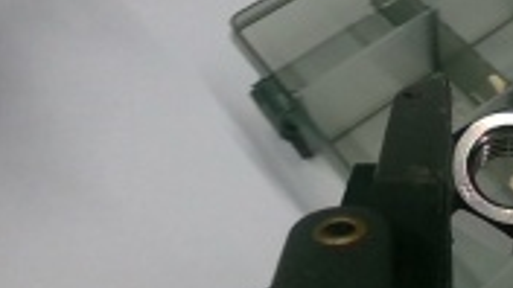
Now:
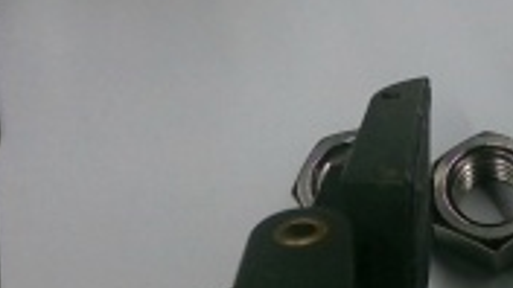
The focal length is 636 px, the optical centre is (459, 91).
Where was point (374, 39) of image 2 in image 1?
[17, 258]
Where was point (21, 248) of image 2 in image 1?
out of view
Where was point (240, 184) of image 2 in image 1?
out of view
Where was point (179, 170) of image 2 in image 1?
out of view
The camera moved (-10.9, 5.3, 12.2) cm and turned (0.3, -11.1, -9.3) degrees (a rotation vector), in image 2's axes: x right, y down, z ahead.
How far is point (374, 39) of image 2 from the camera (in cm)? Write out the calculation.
Same point in image 1: (17, 258)
Lens distortion: too large to triangulate
Depth ≈ 14.7 cm
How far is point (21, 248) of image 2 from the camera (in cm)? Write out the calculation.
Same point in image 1: out of view, so can't triangulate
Depth ≈ 12.5 cm
